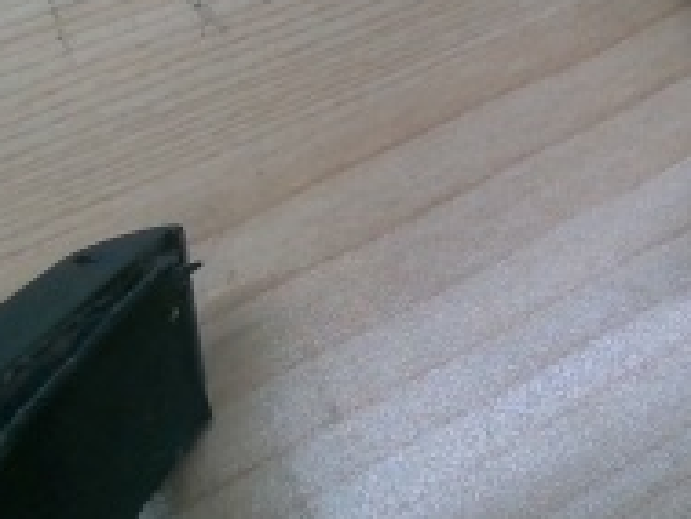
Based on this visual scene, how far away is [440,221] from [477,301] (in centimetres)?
1.3

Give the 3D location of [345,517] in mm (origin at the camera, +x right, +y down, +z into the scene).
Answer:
(0, 30, 95)

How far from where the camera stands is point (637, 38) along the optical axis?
113 millimetres

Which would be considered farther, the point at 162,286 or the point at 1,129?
the point at 1,129

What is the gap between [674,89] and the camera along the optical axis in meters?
0.109

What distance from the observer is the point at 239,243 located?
0.111 meters

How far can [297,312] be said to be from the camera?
106 millimetres

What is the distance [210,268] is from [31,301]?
39mm

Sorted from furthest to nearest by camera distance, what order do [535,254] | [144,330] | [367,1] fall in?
[367,1], [535,254], [144,330]

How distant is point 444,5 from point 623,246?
0.048 meters

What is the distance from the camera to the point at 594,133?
0.108 meters

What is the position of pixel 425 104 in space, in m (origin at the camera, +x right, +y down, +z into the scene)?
(0.012, -0.023, 0.115)

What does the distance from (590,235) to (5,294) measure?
77 mm

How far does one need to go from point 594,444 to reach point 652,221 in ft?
0.102

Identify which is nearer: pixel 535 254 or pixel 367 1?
pixel 535 254

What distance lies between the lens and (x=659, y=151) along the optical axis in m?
0.105

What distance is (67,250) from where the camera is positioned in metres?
0.115

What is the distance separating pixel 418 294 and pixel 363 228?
0.012 meters

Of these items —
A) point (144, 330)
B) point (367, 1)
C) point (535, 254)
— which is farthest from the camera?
point (367, 1)

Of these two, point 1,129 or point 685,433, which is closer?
point 685,433

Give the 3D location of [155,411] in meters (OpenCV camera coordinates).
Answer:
(-0.018, 0.014, 0.082)

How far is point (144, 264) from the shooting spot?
0.262 ft

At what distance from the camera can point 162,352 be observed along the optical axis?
0.082 meters
